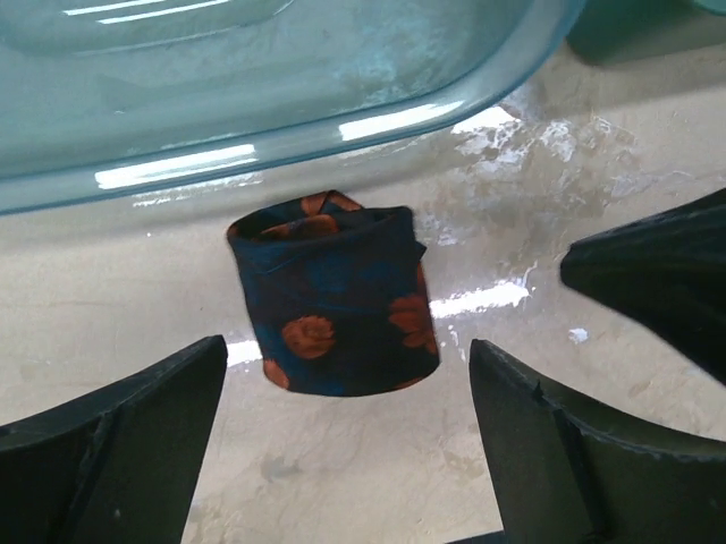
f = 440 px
point <593, 481> range from camera (centimetres): 6.8
point <92, 433> range from camera (centimetres): 7.6
point <506, 271> range from camera (centimetres): 23.5
point <535, 40> range from camera (centimetres): 14.4
